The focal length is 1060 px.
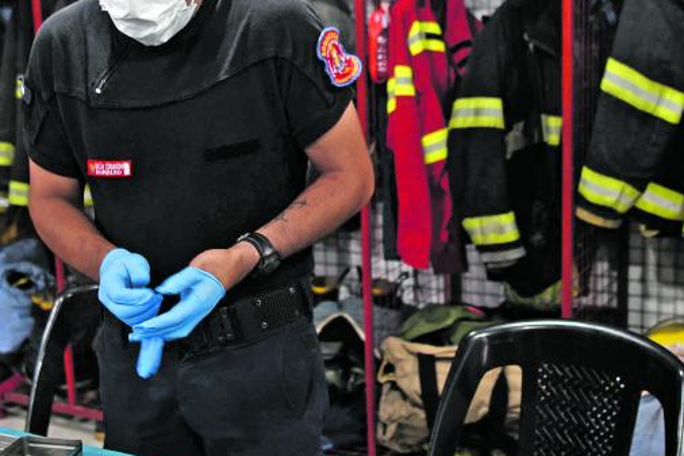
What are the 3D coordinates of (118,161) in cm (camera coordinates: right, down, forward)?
(-42, -13, 207)

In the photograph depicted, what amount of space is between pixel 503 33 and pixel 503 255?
71 centimetres

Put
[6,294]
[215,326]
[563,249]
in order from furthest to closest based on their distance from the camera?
[6,294]
[563,249]
[215,326]

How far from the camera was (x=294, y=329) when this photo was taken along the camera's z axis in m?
2.10

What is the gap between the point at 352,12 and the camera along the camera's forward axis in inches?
160

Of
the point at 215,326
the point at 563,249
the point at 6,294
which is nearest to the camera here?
the point at 215,326

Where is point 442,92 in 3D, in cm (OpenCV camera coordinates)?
(34, -45, 353)

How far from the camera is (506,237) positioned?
11.0 ft

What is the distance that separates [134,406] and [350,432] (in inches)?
72.7

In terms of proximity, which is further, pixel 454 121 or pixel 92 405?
pixel 92 405

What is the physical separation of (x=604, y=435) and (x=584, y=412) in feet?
0.19

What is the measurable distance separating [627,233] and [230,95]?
215 centimetres

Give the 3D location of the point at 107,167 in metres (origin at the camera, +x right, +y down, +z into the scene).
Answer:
(-0.45, -0.12, 2.08)

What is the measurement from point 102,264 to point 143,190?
17cm

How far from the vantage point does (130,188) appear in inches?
81.7

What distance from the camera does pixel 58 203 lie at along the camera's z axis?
2253 millimetres

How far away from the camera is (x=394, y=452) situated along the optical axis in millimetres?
3754

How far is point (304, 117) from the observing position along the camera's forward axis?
2.05m

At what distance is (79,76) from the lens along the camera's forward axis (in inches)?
83.2

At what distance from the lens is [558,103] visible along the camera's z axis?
3379 millimetres

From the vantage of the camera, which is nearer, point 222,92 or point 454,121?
point 222,92

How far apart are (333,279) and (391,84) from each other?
3.76ft

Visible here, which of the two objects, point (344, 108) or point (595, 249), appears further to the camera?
point (595, 249)
